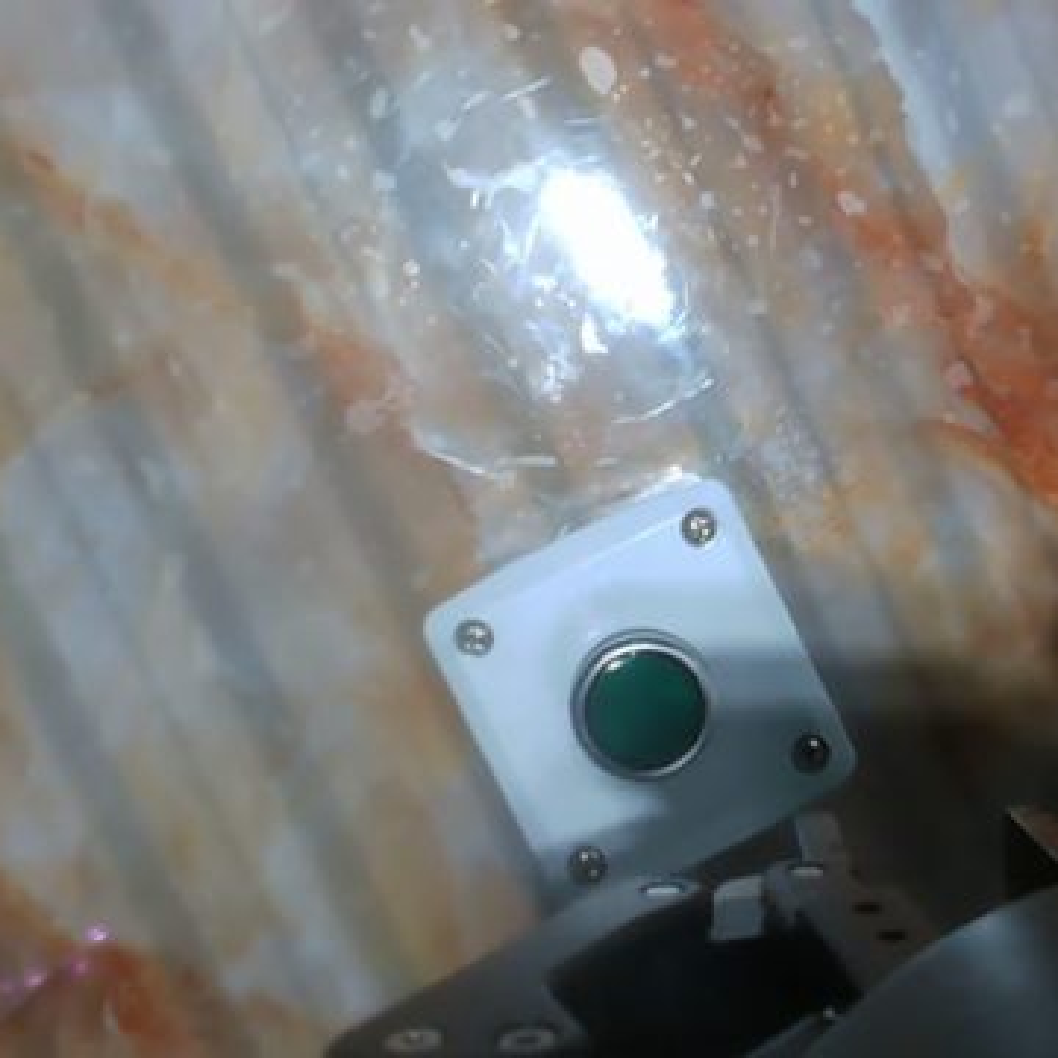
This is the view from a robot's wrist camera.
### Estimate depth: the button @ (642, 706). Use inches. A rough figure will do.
I'd estimate 10 in.

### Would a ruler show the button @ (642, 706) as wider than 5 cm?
No

